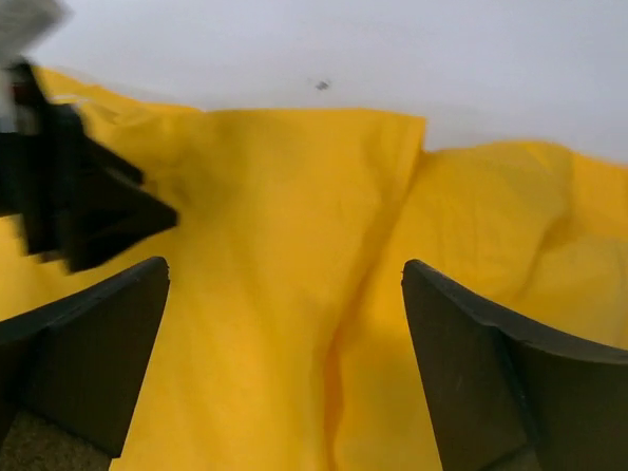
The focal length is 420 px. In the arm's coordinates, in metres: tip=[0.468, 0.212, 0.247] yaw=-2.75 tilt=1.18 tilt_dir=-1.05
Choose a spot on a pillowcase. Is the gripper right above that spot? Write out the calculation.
Pillowcase: at (290, 228)
Where the gripper would land: (374, 308)
Offset right in the picture ~ -0.036 m
Offset up in the picture ~ 0.045 m
Picture right, in the arm's axes = (cos(yaw), sin(yaw)) = (cos(-2.75), sin(-2.75)) = (-0.924, -0.382)
Picture up, in the arm's axes = (-sin(yaw), cos(yaw)) = (0.382, -0.924)
Move = offset right * picture right + offset up * picture up = -0.036 * (-0.924, -0.382) + 0.045 * (0.382, -0.924) = (0.050, -0.028) m
New position = tip + move = (0.468, 0.212) + (0.050, -0.028) = (0.518, 0.184) m
Distance to move = sqrt(0.050**2 + (-0.028)**2) = 0.057 m
Lined up (within 0.02 m)? 0.057 >= 0.02, so no
